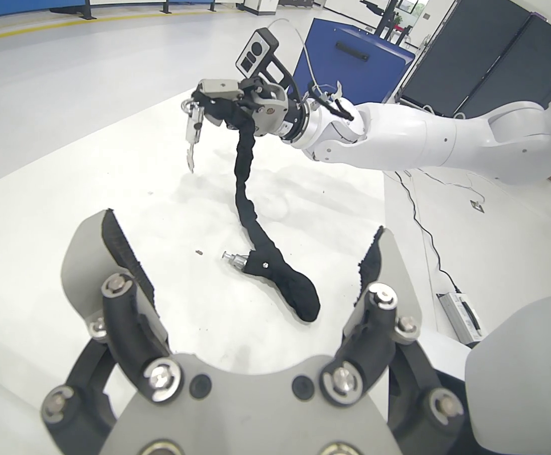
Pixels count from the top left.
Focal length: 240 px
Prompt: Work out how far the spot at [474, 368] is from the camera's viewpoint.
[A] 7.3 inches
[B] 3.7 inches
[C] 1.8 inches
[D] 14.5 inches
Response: D

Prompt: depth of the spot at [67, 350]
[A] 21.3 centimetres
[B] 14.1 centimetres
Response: A

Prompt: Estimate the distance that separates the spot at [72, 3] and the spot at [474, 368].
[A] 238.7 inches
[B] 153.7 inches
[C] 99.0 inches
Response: B

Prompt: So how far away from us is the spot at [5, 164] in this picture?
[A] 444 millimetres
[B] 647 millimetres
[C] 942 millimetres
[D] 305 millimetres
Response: C

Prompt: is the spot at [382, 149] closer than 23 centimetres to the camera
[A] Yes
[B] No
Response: B

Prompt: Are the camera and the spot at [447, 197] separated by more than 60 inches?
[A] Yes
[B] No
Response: A

